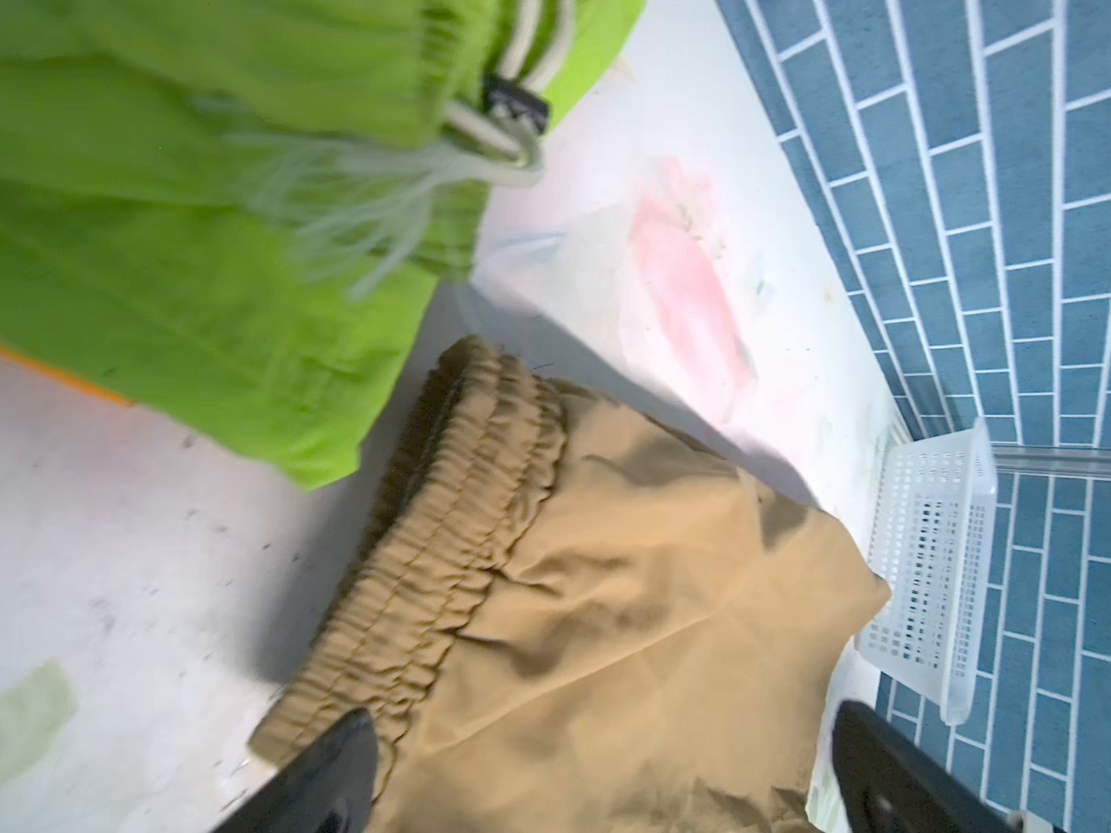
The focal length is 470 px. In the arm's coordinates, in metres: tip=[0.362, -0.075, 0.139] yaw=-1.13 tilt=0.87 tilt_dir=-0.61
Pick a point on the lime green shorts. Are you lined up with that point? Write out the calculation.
Lime green shorts: at (170, 216)
Where the gripper would land if lowered vertically: (418, 602)
Offset right in the picture ≈ -0.053 m
Offset up in the picture ≈ 0.098 m
Picture right, in the arm's axes = (cos(yaw), sin(yaw)) = (cos(-1.13), sin(-1.13)) = (0.427, -0.904)
Picture up, in the arm's axes = (-sin(yaw), cos(yaw)) = (0.904, 0.427)
Move = offset right × picture right + offset up × picture up = -0.053 × (0.427, -0.904) + 0.098 × (0.904, 0.427) = (0.066, 0.090) m
Target = tip + move = (0.362, -0.075) + (0.066, 0.090) = (0.428, 0.015) m
Distance to move = √(0.066² + 0.090²) = 0.112 m
Lined up (within 0.02 m)? 0.112 ≥ 0.02, so no
